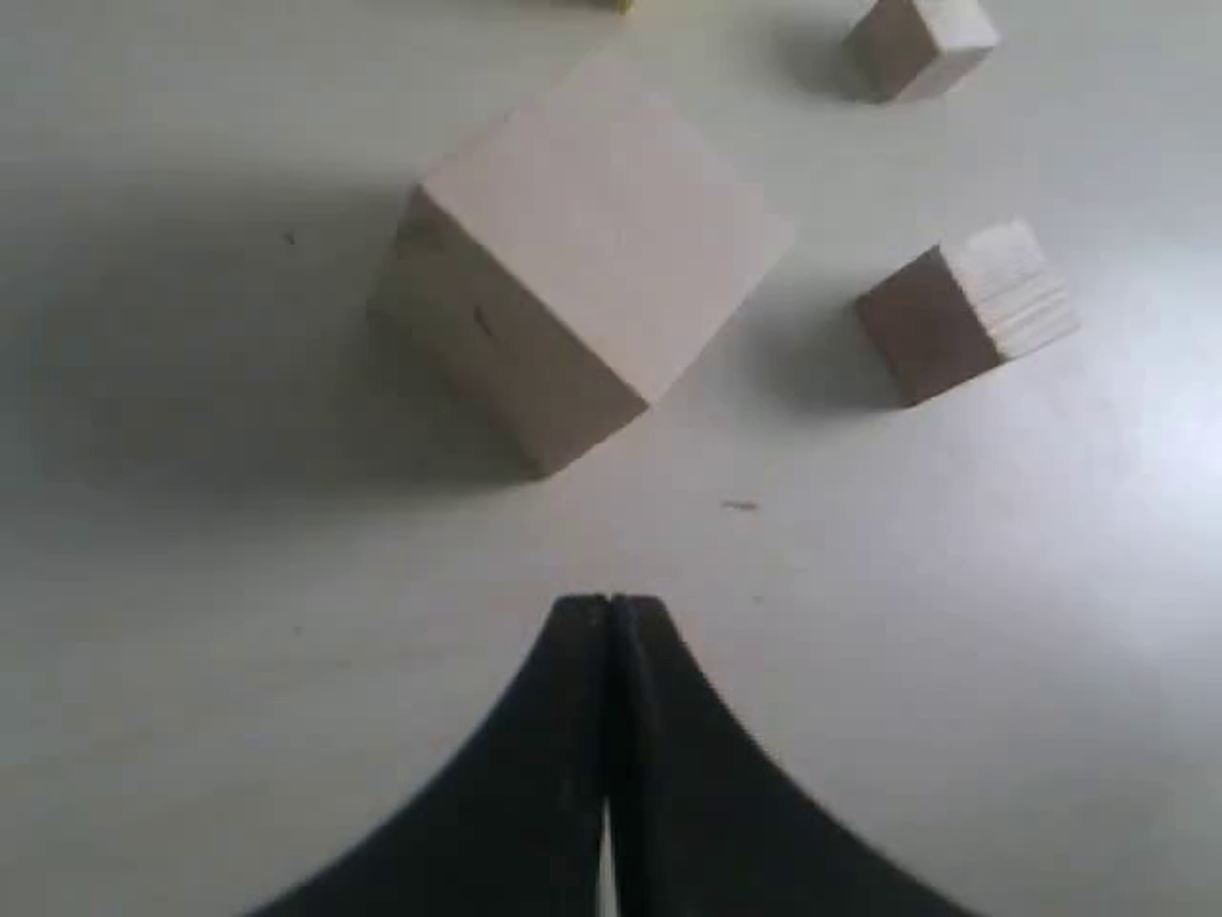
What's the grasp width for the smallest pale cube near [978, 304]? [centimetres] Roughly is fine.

5 cm

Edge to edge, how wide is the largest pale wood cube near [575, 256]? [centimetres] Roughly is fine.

10 cm

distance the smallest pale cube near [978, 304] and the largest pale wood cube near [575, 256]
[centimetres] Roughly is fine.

17 cm

